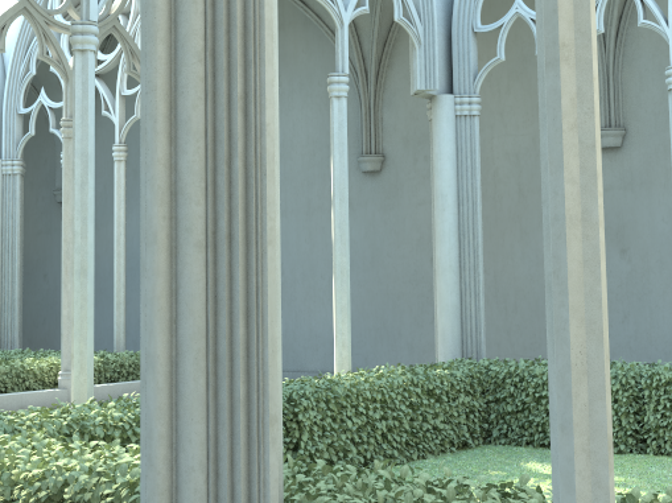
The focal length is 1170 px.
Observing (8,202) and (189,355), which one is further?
(8,202)

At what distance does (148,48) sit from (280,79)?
1747 cm

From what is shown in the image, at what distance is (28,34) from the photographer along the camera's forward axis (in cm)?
1984

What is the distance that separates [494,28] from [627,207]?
464 cm

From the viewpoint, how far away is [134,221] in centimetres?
2446

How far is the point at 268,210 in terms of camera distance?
453 cm

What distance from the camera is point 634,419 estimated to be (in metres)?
11.5

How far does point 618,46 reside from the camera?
56.6 ft

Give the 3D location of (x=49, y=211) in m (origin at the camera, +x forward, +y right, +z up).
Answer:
(26.29, -6.28, 0.89)

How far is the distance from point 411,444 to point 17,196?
10794 mm

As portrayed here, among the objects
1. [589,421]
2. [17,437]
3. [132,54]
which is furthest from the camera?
[132,54]

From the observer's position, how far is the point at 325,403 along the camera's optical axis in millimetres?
10741

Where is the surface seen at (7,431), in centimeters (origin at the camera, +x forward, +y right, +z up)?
(831, -224, -122)

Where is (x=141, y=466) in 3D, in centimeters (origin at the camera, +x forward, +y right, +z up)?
(451, -72, -80)

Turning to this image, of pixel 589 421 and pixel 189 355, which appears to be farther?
pixel 189 355

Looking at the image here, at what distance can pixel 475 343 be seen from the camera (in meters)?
13.9

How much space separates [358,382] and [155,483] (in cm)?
657

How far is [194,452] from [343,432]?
6419 millimetres

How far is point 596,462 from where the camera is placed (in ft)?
11.8

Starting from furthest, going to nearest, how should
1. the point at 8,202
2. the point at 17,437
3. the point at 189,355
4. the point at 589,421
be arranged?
the point at 8,202, the point at 17,437, the point at 189,355, the point at 589,421

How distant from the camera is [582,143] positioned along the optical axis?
3.62m

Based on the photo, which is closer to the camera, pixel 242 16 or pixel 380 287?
pixel 242 16

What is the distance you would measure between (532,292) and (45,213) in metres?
12.6
